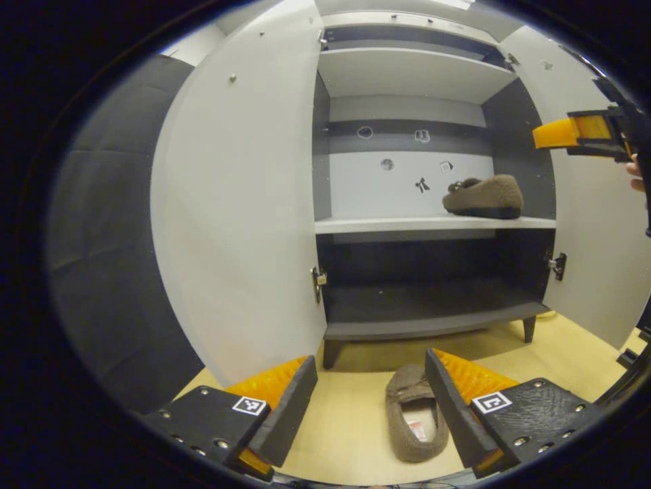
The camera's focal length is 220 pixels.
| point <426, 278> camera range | 52.3 cm. |
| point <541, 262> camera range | 29.0 cm. |
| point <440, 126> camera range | 44.5 cm. |
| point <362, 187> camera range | 53.6 cm. |
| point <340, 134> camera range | 52.6 cm. |
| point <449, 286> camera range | 45.6 cm. |
